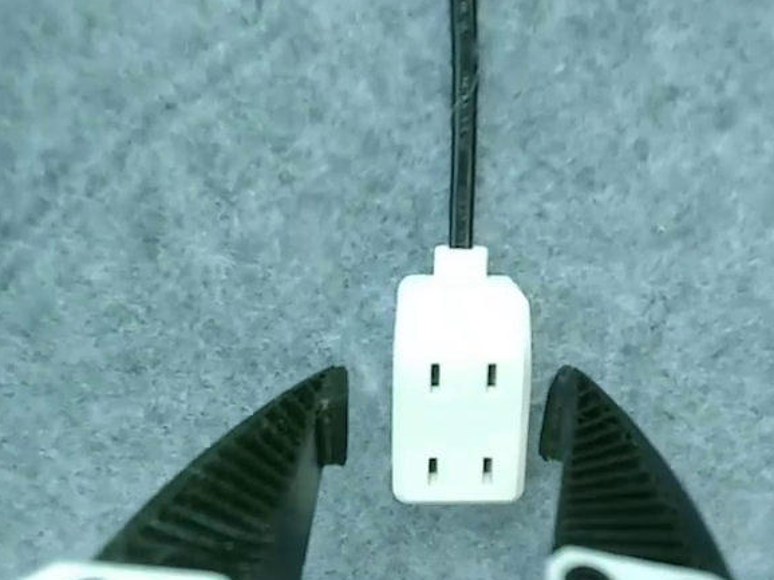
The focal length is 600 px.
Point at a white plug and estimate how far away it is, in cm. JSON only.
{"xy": [463, 319], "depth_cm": 12.3}
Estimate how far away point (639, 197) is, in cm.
13.7
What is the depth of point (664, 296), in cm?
14.4
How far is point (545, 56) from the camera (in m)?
0.129
